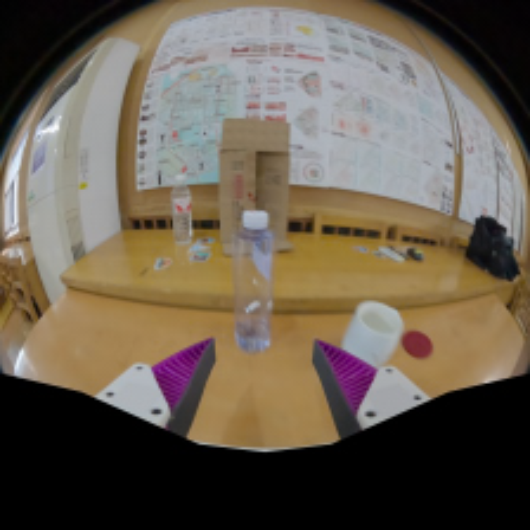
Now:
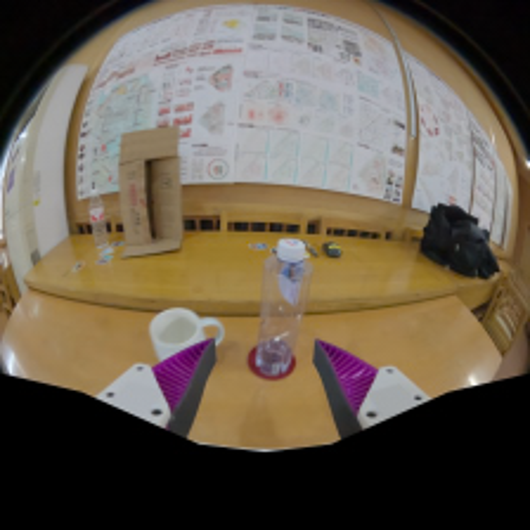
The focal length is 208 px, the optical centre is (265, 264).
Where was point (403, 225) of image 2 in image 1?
[451, 234]
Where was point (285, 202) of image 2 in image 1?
[368, 209]
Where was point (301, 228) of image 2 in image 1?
[382, 234]
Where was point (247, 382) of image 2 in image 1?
[410, 361]
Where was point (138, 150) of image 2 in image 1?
[244, 139]
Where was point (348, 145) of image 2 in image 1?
[416, 161]
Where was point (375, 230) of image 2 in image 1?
[432, 238]
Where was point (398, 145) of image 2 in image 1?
[449, 163]
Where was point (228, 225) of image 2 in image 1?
[321, 228]
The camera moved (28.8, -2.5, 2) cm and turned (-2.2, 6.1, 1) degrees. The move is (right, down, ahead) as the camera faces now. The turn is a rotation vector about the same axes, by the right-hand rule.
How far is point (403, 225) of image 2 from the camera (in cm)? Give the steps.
Match in image 1: (451, 234)
Lens distortion: too large to triangulate
Estimated depth: about 93.7 cm
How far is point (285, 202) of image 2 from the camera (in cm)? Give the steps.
Match in image 1: (368, 209)
Lens distortion: too large to triangulate
Estimated depth: about 84.0 cm
